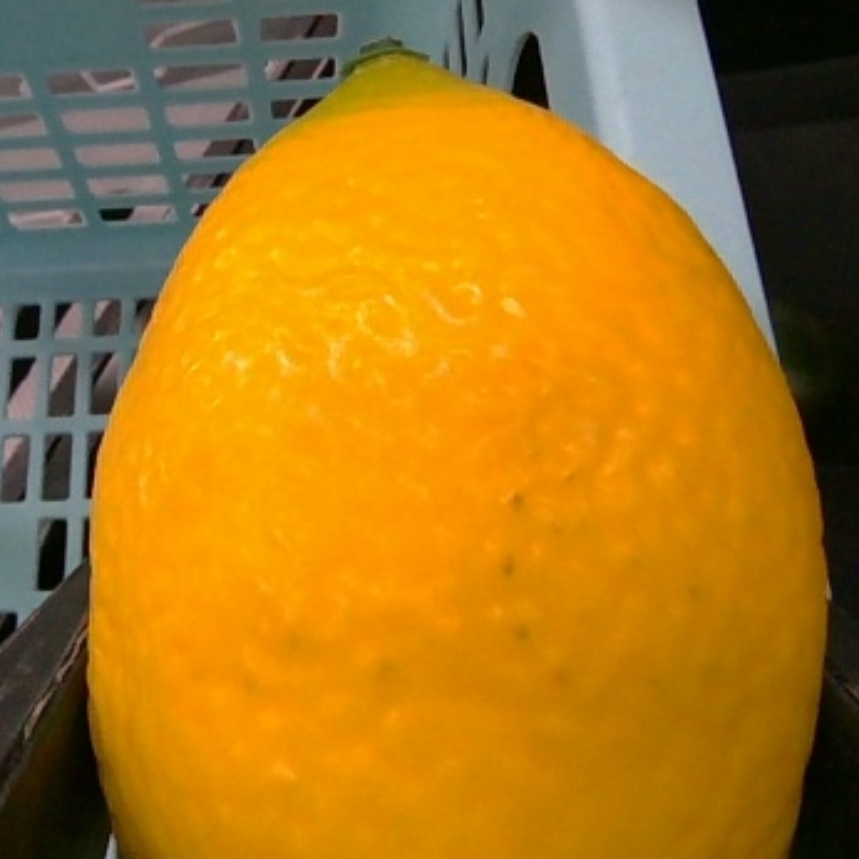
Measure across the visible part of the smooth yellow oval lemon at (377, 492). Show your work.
Real size ~ 5.4 cm
Opposite edges: (95, 492), (818, 492)
Size in the image = 818 - 95 = 723 px
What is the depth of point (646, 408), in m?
0.07
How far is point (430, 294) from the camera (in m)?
0.07
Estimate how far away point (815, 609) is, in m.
0.07
